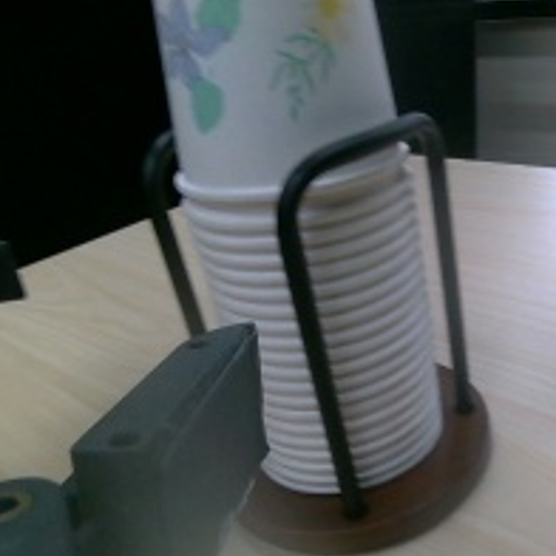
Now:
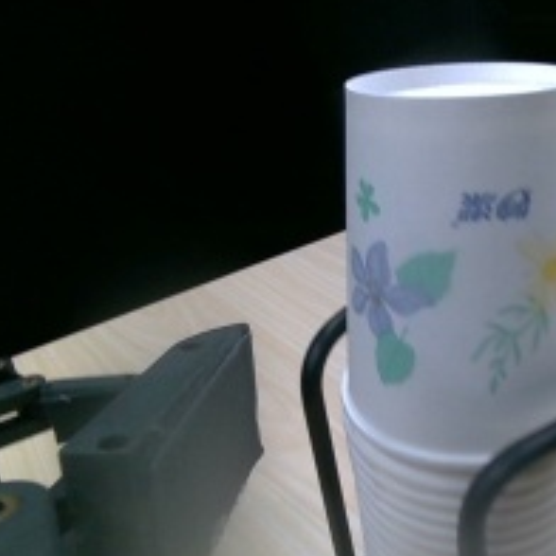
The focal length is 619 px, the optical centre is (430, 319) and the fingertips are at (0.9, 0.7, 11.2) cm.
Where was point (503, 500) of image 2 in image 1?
[311, 212]
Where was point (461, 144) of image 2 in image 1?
out of view
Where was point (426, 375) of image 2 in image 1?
[235, 111]
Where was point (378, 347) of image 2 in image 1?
[193, 100]
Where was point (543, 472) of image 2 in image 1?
[353, 204]
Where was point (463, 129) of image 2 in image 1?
out of view
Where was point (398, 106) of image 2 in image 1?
out of view
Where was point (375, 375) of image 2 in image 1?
[195, 131]
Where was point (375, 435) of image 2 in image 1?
[203, 190]
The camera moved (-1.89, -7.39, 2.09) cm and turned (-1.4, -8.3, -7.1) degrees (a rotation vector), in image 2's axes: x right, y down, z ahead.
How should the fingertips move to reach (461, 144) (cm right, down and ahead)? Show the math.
In image 1: out of view, so can't triangulate
Depth ≈ 11.7 cm
Right of the camera = (x - centre x) * depth / focal length = (461 - 430) * 11.7 / 619 = 0.6 cm
Down from the camera = (y - centre y) * depth / focal length = (144 - 319) * 11.7 / 619 = -3.3 cm
From the fingertips = (right, down, depth) - fingertips = (0.6, -3.3, 11.7) - (0.9, 0.7, 11.2) = (-0.3, -4.0, 0.5) cm
Between the fingers? no
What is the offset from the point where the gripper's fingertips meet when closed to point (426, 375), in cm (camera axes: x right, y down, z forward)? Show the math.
In image 1: (235, 111)
Lens distortion: small
With the camera's turn undone = (235, 111) rotated by (1.4, 8.3, 7.1) degrees = (356, 84)
Parallax in y = 84 - 375 = -291 px
Pixels from centre = 84 - 319 = -235 px
Depth = (focal length * move down - pixels from centre * move ahead) / parallax = (619 * (-7.39) - (-235) * 2.09) / (-291) = (-4574.41 - (-491.15)) / (-291) = -4083.26 / (-291) = 14.0 cm
Right of the camera = (x - centre x) * depth / focal length = (426 - 430) * 14.0 / 619 = -0.1 cm
Down from the camera = (y - centre y) * depth / focal length = (375 - 319) * 14.0 / 619 = 1.3 cm
From the fingertips = (right, down, depth) - fingertips = (-0.1, 1.3, 14.0) - (0.9, 0.7, 11.2) = (-1.0, 0.6, 2.8) cm
Between the fingers? no
